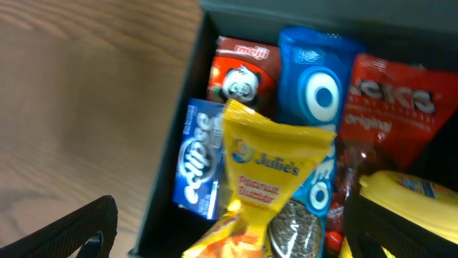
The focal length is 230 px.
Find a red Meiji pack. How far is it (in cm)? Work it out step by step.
Position in the image: (242, 72)
Opposite edges: (212, 66), (277, 82)
Size in the image = √((277 − 212)² + (82 − 66)²) = 67 px
Actual size ≈ 5.2 cm
Depth = focal length × actual size ÷ size in the image = 230 × 5.2 ÷ 67 = 17.9 cm
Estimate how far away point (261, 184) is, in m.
0.127
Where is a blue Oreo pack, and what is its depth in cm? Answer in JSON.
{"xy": [319, 93], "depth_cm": 14.3}
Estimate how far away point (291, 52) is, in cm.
15.1
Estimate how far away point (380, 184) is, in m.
0.138
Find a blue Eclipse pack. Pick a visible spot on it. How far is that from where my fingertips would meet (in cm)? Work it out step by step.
Where the fingertips would meet: pixel (226, 213), depth ≈ 9.5 cm
Blue Eclipse pack: pixel (200, 168), depth ≈ 15.5 cm
Forward = object depth − fingertip depth = 15.5 − 9.5 = 6.0 cm
Right of the fingertips ≈ -1.7 cm
Down from the fingertips ≈ -0.8 cm
Total distance = √(forward² + right² + down²) = √(6.0² + (-1.7)² + (-0.8)²) = 6.3 cm
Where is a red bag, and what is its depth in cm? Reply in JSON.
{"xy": [383, 122], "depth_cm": 15.8}
